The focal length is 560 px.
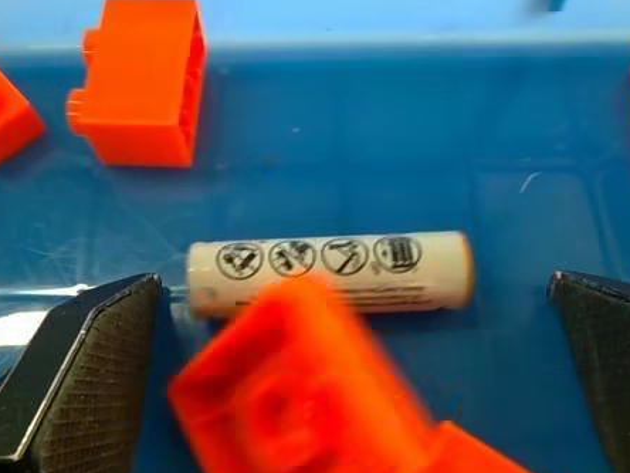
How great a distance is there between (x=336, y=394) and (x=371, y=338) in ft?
0.082

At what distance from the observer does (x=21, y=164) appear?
4.51 inches

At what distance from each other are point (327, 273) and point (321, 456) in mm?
31

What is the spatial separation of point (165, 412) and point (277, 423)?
0.96 inches

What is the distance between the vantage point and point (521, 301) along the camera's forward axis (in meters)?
0.109

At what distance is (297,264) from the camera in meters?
0.100

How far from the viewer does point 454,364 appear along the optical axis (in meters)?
0.104

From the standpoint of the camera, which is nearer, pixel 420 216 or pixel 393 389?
pixel 393 389

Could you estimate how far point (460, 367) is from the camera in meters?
0.104

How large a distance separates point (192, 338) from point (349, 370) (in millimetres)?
36

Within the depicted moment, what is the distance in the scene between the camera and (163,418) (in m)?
0.098

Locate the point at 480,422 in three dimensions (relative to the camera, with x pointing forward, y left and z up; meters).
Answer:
(0.100, -0.029, -0.033)

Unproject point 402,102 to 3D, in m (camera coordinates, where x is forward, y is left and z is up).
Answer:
(0.125, -0.019, 0.029)

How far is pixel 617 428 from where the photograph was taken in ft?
0.265

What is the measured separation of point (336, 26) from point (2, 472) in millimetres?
107

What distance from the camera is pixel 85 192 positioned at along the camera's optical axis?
0.113m

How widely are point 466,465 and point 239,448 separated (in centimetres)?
3.5

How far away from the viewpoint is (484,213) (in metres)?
0.116

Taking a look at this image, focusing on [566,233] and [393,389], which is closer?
[393,389]

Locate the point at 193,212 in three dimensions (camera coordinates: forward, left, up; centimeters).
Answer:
(11.3, 2.5, 0.5)
